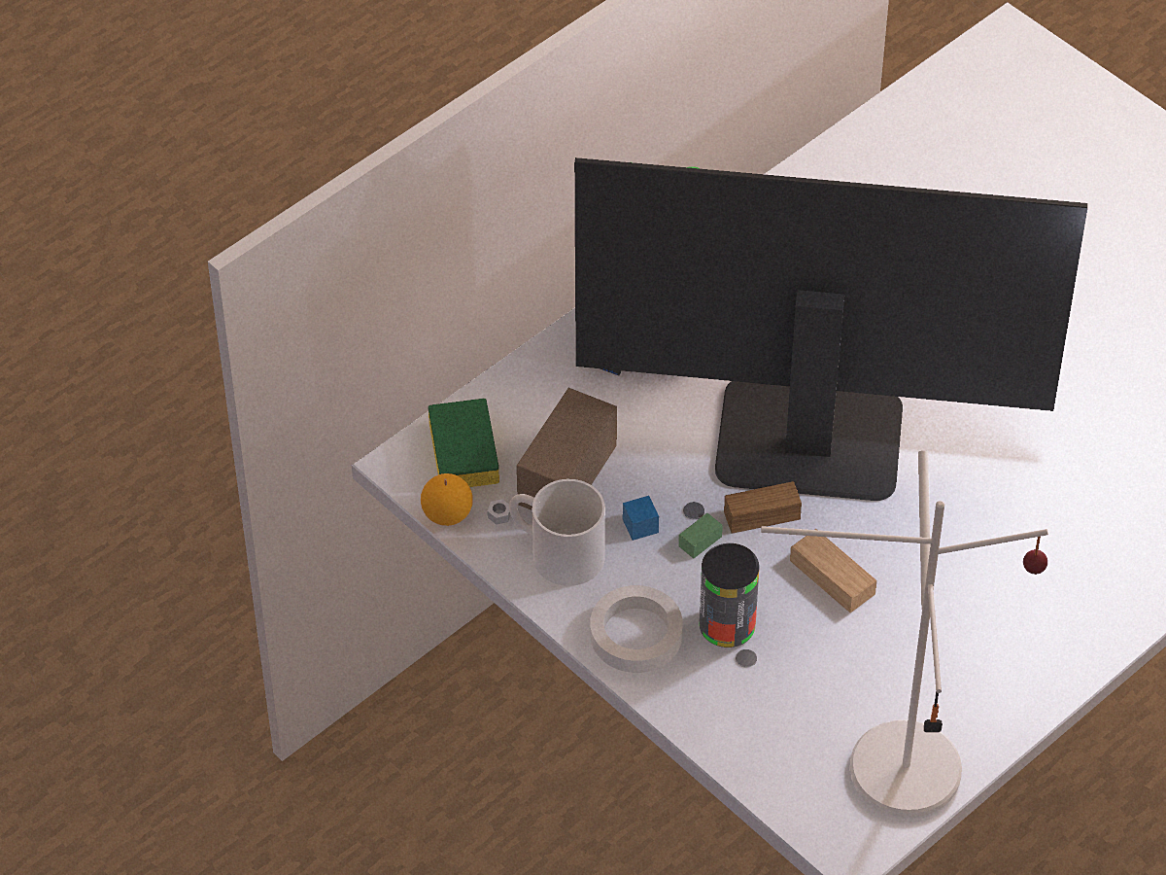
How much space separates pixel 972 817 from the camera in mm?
4785

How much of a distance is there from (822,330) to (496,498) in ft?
1.500

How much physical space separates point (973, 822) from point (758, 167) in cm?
98.7

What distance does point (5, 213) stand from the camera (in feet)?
18.144

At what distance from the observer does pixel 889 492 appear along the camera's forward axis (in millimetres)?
4026

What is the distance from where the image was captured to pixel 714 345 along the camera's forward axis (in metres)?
3.966

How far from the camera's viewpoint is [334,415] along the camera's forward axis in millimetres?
4399

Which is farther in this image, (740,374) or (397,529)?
(397,529)

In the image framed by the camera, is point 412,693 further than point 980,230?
Yes

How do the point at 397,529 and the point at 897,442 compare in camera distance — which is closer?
the point at 897,442

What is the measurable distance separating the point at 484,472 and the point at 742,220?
47.7 centimetres

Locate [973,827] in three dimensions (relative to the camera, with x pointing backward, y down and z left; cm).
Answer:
(-477.4, 55.7, -55.7)

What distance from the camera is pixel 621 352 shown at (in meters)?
3.997

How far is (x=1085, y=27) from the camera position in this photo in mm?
5800

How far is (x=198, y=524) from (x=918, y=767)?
5.504 feet

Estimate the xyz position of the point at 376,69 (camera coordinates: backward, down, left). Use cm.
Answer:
(-574.0, -63.2, 35.5)

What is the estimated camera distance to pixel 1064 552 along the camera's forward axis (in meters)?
3.979
